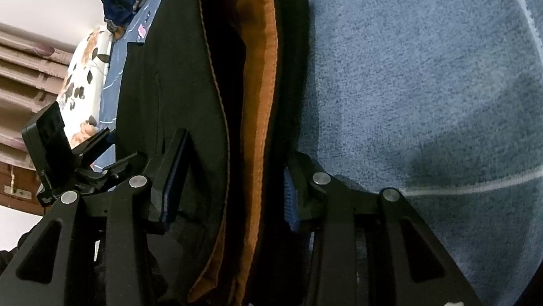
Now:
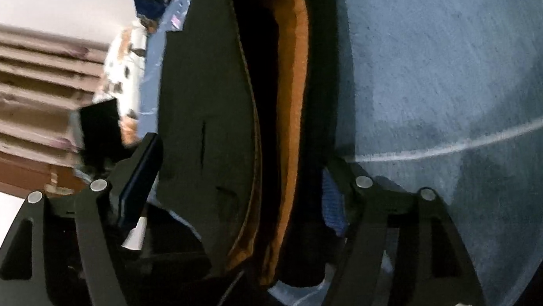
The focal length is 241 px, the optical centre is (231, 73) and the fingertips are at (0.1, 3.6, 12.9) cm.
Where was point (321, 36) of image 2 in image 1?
[291, 62]
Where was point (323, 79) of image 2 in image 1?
[289, 109]
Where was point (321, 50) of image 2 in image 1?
[290, 77]
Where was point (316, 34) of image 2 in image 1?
[285, 59]
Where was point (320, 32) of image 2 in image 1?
[290, 57]
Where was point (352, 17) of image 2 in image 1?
[322, 48]
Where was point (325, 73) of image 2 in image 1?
[291, 102]
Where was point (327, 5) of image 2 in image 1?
[300, 30]
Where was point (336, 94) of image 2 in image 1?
[300, 130]
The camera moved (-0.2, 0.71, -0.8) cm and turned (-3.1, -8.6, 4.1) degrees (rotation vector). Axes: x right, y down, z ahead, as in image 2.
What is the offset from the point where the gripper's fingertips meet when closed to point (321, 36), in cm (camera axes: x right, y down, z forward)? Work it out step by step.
In image 1: (291, 62)
Lens distortion: too large to triangulate
Depth ~ 12.0 cm
Right of the camera ~ 4.8 cm
Down from the camera ~ -1.9 cm
Offset = (right, down, depth) - fingertips = (4.8, -1.9, 12.0) - (0.1, 3.6, 12.9) = (4.7, -5.5, -0.9) cm
Between the fingers? no
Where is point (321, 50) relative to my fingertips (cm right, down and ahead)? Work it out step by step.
In image 1: (290, 77)
Lens distortion: too large to triangulate
Depth ~ 11.9 cm
Right of the camera ~ 4.7 cm
Down from the camera ~ -1.2 cm
Offset = (right, down, depth) - fingertips = (4.7, -1.2, 11.9) - (0.1, 3.6, 12.9) = (4.6, -4.8, -1.0) cm
Between the fingers? no
